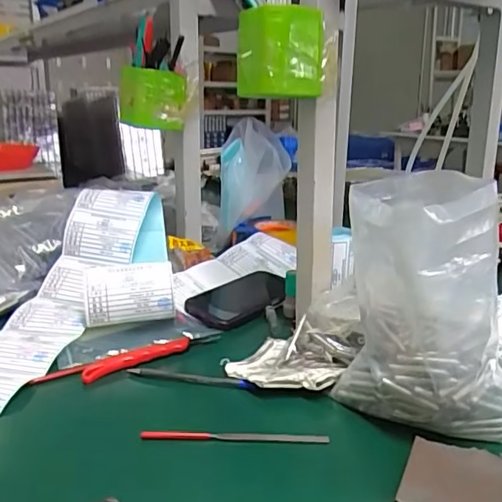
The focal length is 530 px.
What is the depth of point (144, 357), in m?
0.565
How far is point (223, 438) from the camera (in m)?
0.442
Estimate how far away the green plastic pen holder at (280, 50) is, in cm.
50.9
